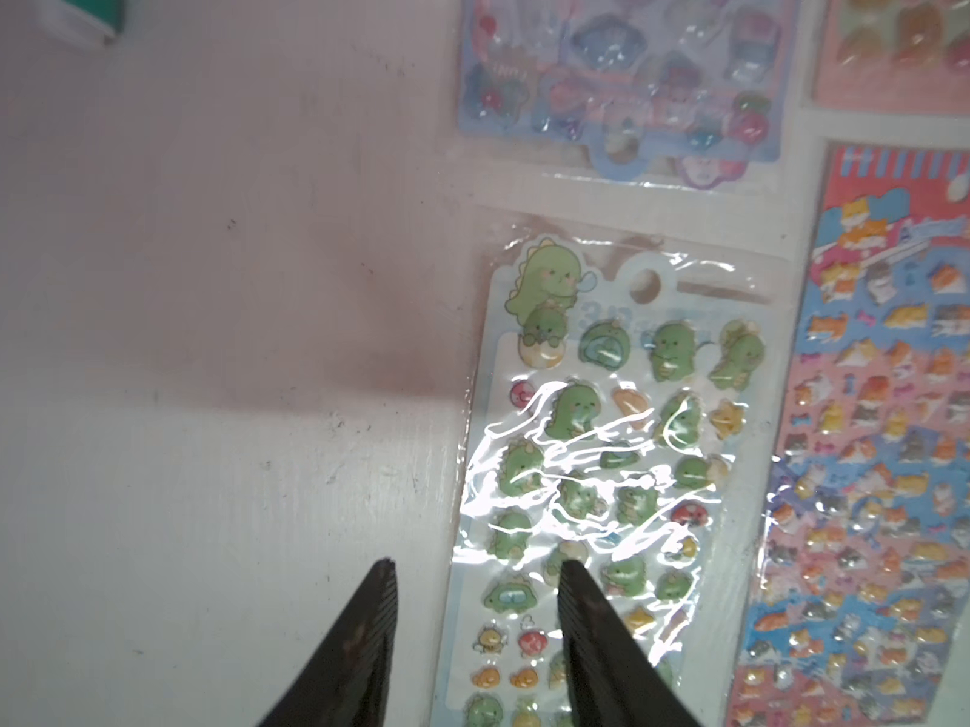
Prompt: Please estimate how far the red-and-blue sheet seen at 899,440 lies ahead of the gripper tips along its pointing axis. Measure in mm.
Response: 57

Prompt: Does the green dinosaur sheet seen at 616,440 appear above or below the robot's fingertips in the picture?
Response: above

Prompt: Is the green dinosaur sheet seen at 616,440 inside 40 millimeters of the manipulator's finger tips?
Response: nope

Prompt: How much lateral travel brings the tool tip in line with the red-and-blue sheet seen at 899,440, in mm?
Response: 156 right

